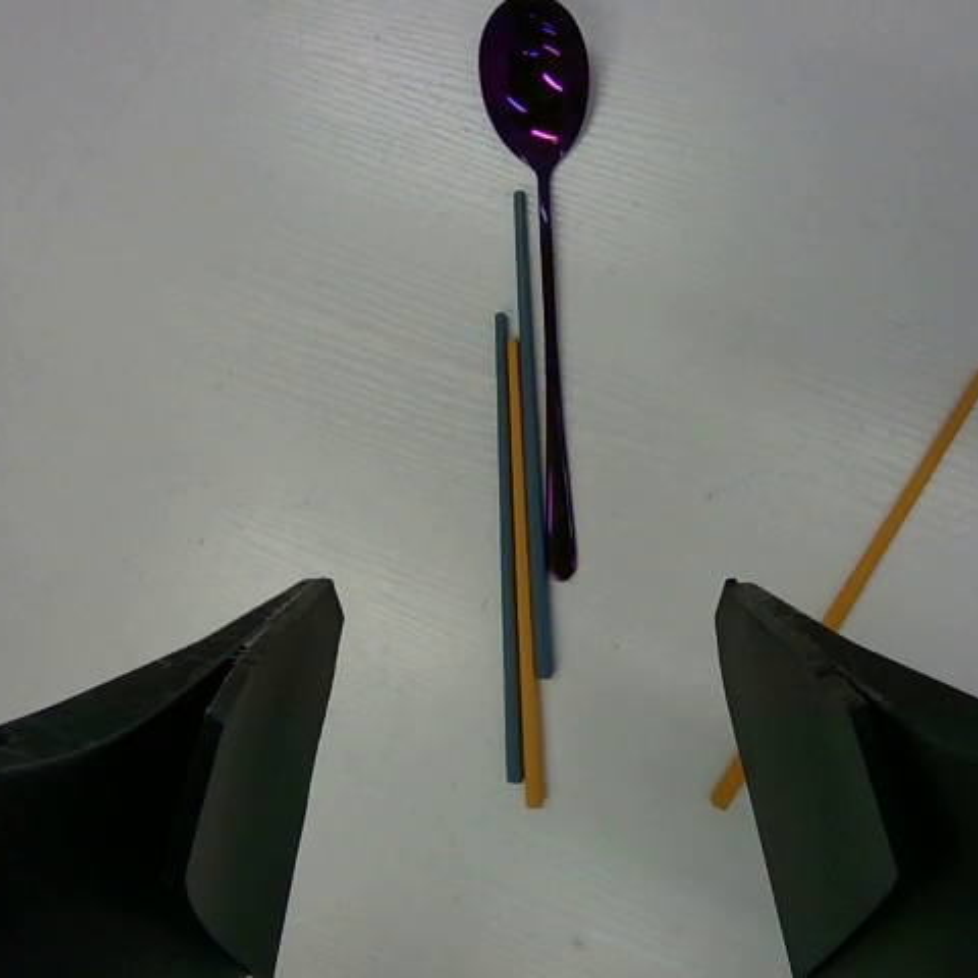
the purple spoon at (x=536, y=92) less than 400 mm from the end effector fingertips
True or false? True.
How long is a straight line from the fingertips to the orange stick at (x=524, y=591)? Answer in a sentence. The gap from the gripper tips to the orange stick at (x=524, y=591) is around 166 mm.
